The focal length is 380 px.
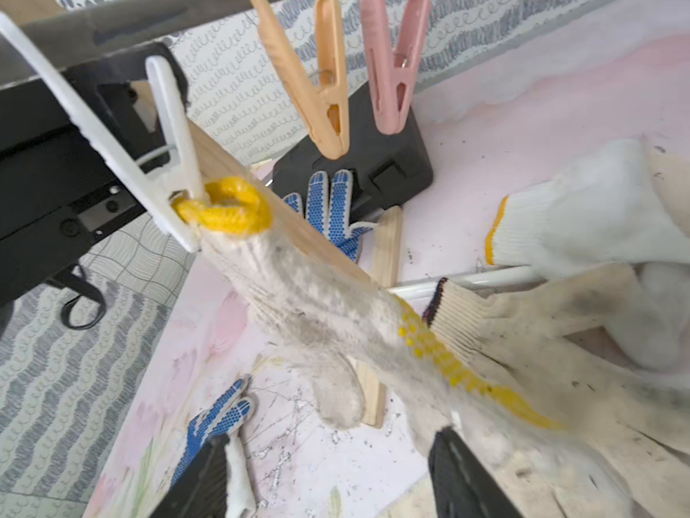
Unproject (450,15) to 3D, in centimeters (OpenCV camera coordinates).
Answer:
(13.4, -29.0, 48.0)

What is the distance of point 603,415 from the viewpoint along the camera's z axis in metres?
0.241

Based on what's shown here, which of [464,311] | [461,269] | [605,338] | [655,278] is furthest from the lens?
[461,269]

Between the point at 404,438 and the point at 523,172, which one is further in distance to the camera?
the point at 523,172

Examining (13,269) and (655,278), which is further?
(655,278)

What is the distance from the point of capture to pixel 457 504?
0.083m

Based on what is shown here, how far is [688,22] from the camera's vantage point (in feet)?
1.084

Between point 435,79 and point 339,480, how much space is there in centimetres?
49.5

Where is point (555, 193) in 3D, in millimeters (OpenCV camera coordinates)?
(167, -50, 312)

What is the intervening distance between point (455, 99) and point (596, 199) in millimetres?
261

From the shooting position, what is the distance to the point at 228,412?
0.478m

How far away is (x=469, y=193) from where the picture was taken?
0.405 metres

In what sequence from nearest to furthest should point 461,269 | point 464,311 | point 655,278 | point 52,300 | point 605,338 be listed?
point 655,278 → point 605,338 → point 464,311 → point 461,269 → point 52,300

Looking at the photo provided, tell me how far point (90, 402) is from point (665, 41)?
0.954m

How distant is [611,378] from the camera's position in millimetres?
245

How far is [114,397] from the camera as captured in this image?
29.51 inches

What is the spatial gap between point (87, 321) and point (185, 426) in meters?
0.320

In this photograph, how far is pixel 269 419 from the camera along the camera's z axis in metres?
0.460

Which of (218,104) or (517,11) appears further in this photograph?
(218,104)

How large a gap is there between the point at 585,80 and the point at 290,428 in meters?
0.447

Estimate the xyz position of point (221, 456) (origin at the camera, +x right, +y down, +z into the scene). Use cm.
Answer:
(-2.9, 4.2, 9.0)

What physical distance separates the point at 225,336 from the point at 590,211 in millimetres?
513

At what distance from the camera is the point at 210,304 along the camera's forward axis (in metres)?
0.694
